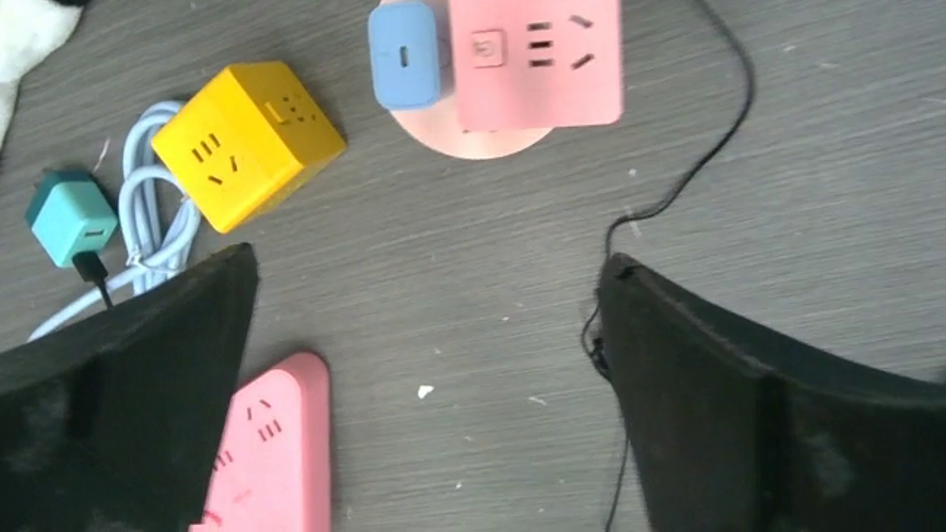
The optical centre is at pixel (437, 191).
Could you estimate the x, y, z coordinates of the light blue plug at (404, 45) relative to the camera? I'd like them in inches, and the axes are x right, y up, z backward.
(-0.5, 2.3, -9.8)
